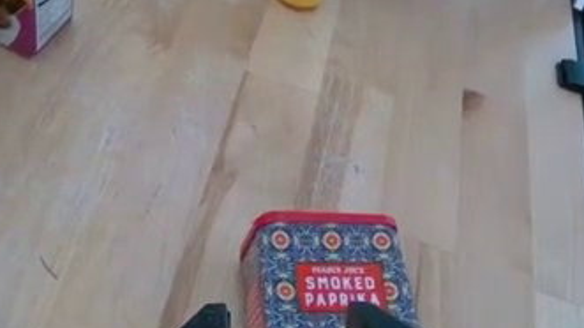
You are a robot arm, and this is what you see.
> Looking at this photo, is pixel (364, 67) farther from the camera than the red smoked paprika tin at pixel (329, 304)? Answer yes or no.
yes
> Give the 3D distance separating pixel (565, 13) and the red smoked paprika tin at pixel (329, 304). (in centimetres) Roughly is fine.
38 cm
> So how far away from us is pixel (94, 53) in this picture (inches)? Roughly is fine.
13 in
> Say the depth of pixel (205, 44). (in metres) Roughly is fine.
0.35 m
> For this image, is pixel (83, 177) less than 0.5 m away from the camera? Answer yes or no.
yes
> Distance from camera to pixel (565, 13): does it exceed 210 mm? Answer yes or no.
yes
